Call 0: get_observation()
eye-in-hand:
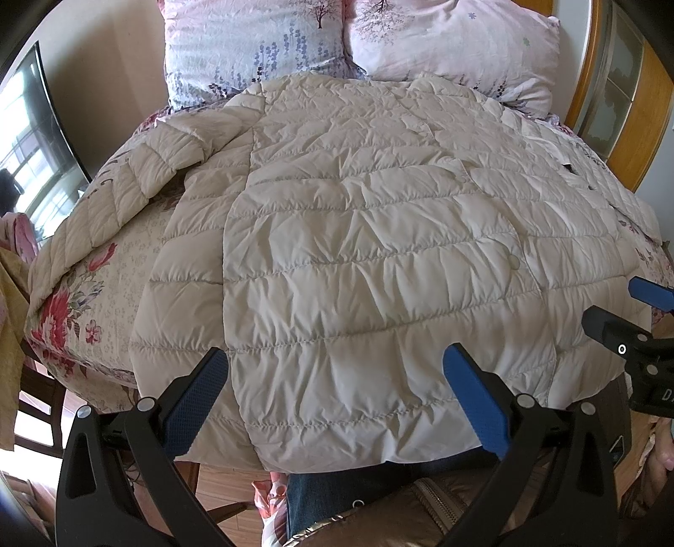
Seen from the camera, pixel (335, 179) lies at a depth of 0.189m.
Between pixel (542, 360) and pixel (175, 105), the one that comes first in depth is pixel (542, 360).
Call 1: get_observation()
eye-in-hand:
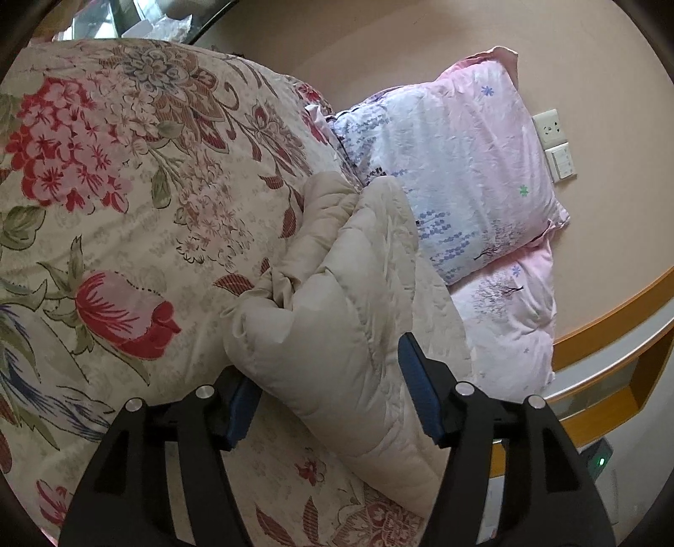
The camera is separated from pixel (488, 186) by 0.378m.
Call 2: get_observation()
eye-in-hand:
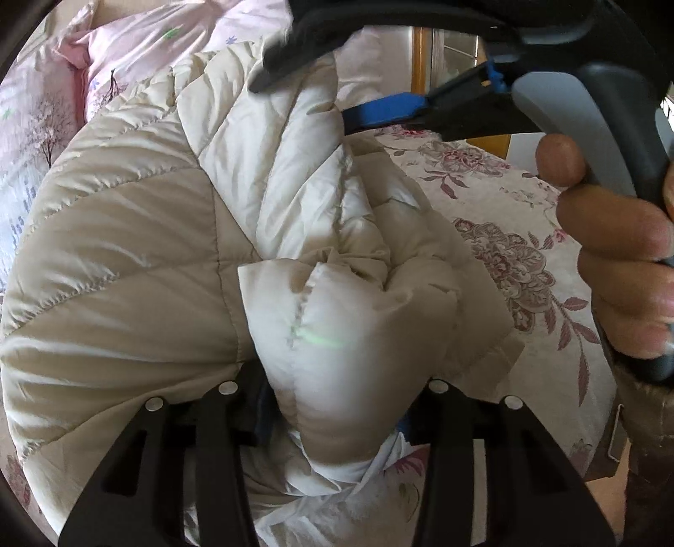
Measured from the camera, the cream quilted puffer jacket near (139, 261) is 0.100m away.
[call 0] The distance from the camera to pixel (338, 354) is 0.121m.
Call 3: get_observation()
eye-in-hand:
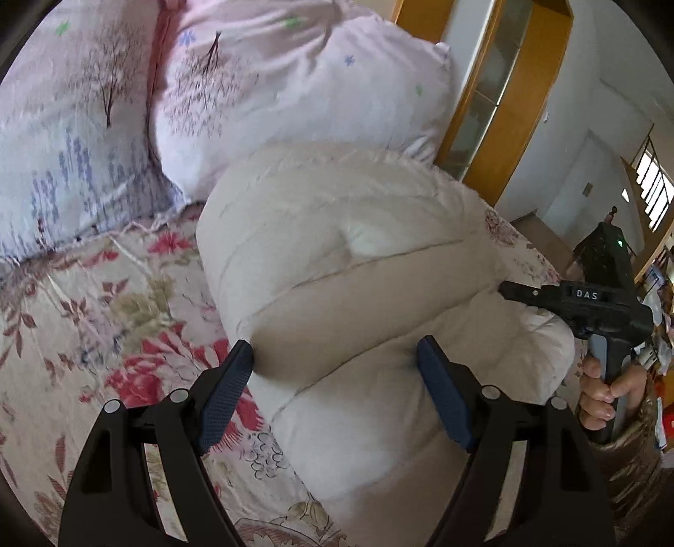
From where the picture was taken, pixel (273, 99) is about 0.247m away.
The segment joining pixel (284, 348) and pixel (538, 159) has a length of 2.161m.
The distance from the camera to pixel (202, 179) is 0.259m.
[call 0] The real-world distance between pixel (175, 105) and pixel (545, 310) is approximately 0.659m.
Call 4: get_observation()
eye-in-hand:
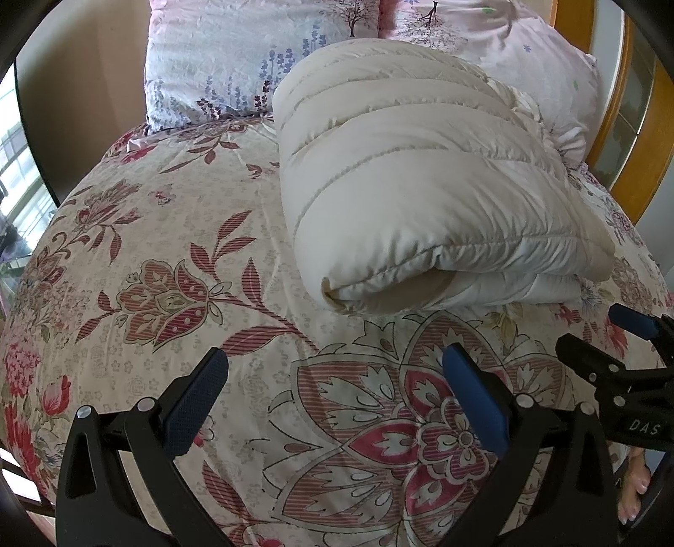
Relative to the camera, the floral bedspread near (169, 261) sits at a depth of 0.161m.
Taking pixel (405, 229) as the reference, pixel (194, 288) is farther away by 0.070m.
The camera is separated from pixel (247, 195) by 0.207m.
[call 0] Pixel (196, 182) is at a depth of 0.206m.
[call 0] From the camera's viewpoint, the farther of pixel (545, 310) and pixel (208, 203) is pixel (208, 203).
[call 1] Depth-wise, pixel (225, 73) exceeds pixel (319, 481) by 0.052m.
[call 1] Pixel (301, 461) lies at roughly 0.116m from the camera.
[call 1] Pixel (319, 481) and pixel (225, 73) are 0.324m apart.
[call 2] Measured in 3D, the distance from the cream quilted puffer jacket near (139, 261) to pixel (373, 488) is 0.147m.
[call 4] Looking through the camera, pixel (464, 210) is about 0.080m away.
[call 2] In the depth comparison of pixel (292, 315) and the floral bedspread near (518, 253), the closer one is pixel (292, 315).
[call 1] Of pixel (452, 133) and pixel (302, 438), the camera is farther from pixel (452, 133).
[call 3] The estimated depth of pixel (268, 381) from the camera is 0.115m.
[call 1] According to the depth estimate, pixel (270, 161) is 0.203m from the camera.
